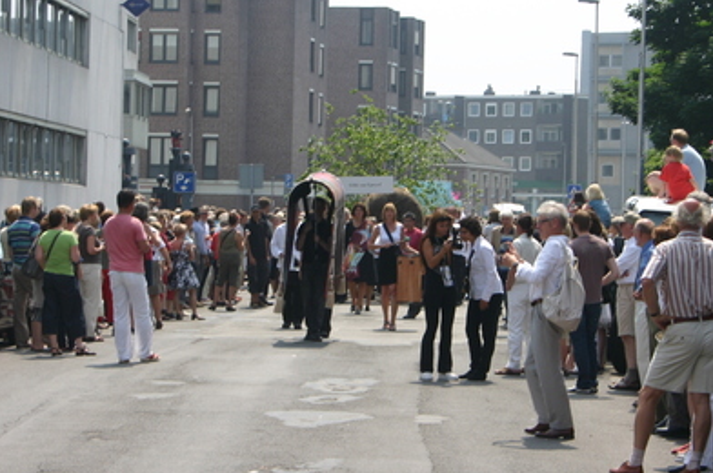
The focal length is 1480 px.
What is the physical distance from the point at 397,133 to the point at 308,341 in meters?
37.0

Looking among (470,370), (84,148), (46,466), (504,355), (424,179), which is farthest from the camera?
(424,179)

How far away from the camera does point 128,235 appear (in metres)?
17.1

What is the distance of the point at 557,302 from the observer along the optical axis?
11700 mm

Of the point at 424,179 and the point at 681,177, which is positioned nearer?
the point at 681,177

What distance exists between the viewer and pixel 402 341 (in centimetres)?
2131

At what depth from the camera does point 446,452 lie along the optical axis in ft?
35.8

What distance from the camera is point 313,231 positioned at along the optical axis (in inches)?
807

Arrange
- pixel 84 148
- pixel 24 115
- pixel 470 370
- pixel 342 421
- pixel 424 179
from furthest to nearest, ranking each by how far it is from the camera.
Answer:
pixel 424 179
pixel 84 148
pixel 24 115
pixel 470 370
pixel 342 421

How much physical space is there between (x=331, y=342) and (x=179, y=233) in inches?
214

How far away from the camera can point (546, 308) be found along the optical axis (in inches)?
461

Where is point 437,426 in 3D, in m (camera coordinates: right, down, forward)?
(0.67, 1.57, 12.30)

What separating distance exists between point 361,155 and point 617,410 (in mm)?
41557

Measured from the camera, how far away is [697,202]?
10077 millimetres

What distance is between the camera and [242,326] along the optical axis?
23758mm

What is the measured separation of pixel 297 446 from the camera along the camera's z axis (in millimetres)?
10921

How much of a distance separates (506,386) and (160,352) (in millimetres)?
5048

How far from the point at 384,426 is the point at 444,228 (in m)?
4.28

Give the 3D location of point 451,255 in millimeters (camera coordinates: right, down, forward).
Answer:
(1024, 205, 15863)

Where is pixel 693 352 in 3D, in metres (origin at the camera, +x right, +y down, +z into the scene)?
(2.28, 0.78, 10.01)

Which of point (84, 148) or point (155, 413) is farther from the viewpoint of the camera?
point (84, 148)

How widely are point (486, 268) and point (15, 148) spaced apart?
24583mm

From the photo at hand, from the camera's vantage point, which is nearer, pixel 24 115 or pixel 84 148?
pixel 24 115
